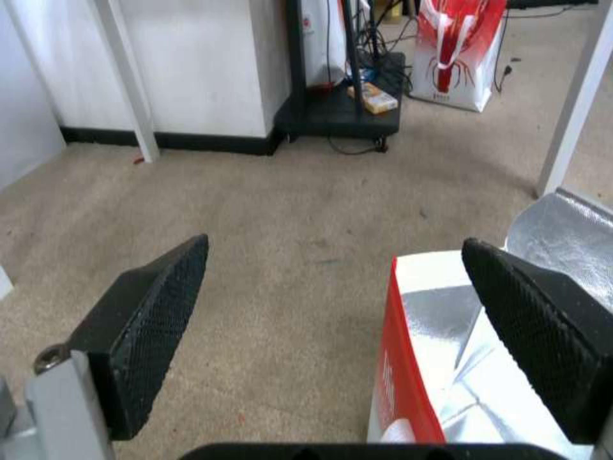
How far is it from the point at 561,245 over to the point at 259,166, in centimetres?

Straight line: 81.8 centimetres.

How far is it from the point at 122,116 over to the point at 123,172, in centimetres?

Straight line: 20.1 centimetres.

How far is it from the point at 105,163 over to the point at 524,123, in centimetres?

Straight line: 145.3 centimetres.

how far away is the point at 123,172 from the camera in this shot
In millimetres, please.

Approximately 1027 millimetres.

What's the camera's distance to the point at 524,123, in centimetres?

103.7 centimetres.

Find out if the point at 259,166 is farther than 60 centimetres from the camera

Yes

